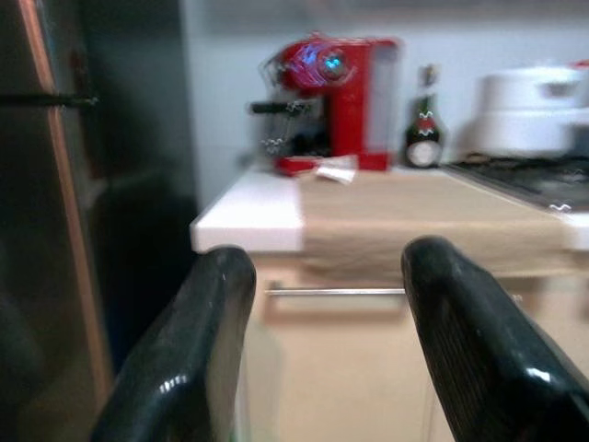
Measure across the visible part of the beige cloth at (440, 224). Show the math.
Physical size ≈ 34.7 cm
Edge pixels: (304, 229), (560, 220)
Size in the image = √((560 − 304)² + (229 − 220)²) = 256 px
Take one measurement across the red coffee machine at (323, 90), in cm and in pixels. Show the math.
Physical size ≈ 25.0 cm
Edge pixels: (318, 162), (327, 36)
Size in the image = √((327 − 318)² + (162 − 36)²) = 126 px
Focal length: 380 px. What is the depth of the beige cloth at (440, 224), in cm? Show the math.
Depth = focal length × physical size ÷ size in the image = 380 × 34.7 ÷ 256 = 51.5 cm
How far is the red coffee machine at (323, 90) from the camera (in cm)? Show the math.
Depth = focal length × physical size ÷ size in the image = 380 × 25.0 ÷ 126 = 75.4 cm
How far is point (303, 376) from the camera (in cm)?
57.2
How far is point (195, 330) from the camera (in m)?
0.063
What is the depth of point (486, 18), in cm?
88.6
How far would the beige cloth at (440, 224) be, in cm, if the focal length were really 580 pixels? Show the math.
Depth = focal length × physical size ÷ size in the image = 580 × 34.7 ÷ 256 = 78.6 cm
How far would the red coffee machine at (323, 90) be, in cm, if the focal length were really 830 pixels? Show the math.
Depth = focal length × physical size ÷ size in the image = 830 × 25.0 ÷ 126 = 164.7 cm
